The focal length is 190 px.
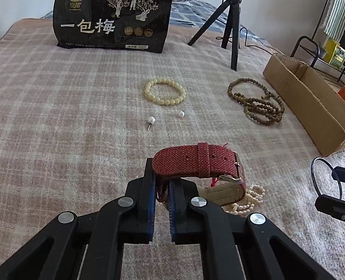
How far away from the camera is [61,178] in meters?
0.16

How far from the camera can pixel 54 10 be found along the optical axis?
0.25 metres

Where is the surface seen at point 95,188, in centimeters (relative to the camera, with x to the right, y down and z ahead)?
(-7.0, 4.6, 16.2)

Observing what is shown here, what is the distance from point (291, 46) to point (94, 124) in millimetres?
2472

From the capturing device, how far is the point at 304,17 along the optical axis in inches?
58.62

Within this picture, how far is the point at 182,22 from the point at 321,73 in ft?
7.60

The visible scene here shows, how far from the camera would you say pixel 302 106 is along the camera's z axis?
30.0 cm

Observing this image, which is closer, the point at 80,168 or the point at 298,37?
the point at 80,168

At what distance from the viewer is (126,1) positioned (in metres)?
0.28

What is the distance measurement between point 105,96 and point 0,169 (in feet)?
0.55

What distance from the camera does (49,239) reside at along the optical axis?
0.165ft

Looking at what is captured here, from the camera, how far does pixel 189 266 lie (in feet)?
0.45

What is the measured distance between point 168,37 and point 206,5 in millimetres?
1109

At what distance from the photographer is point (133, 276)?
12.2 centimetres

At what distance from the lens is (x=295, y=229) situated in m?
0.17

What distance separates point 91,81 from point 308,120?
378mm

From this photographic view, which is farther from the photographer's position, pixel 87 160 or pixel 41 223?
pixel 87 160

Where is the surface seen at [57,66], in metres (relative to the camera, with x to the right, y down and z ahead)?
(-0.193, -0.118, 0.262)

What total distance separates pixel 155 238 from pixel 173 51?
1.185ft

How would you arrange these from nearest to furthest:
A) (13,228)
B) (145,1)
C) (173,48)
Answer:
1. (13,228)
2. (145,1)
3. (173,48)

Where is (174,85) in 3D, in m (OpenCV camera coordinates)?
(0.003, -0.085, 0.292)

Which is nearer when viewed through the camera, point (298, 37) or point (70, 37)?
point (70, 37)

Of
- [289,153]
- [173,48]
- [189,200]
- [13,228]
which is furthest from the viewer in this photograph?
[173,48]
